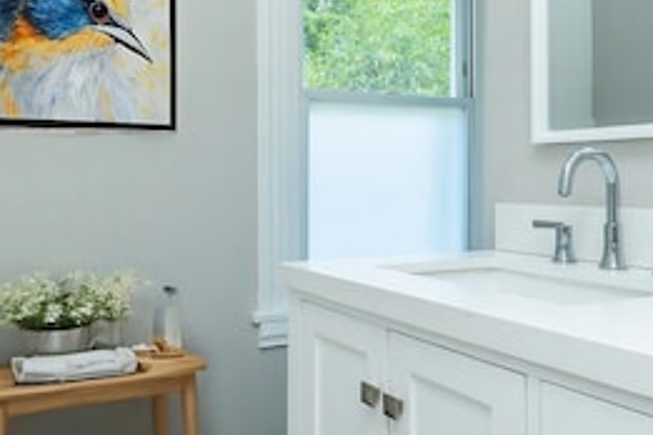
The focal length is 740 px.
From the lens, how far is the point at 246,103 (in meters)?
2.31

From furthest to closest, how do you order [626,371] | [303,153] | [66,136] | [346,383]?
[303,153] → [66,136] → [346,383] → [626,371]

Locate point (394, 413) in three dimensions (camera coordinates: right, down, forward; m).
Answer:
(0.10, 0.30, 1.15)

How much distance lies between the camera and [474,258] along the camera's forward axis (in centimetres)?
165

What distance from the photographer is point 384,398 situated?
1.18m

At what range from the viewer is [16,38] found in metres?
1.93

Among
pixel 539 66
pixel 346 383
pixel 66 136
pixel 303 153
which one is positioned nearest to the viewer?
pixel 346 383

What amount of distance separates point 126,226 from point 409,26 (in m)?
1.26

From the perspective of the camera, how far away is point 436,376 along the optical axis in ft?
3.51

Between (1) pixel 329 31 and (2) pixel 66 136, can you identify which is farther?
(1) pixel 329 31

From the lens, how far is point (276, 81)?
2349mm

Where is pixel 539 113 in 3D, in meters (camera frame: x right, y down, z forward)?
(0.48, -0.24, 1.73)

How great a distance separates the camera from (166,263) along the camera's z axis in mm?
2208

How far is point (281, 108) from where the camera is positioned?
236 cm

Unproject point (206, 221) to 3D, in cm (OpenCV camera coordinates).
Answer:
(-38, 1, 227)

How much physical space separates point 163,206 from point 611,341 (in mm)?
1604

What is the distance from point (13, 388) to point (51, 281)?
1.08 feet

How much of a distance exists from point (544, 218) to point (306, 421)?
720 millimetres

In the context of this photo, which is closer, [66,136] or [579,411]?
[579,411]

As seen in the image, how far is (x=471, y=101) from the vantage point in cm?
278

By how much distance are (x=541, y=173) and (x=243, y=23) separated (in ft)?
3.49

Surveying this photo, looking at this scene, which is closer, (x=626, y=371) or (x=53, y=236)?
(x=626, y=371)

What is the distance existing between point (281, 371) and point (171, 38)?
3.65ft
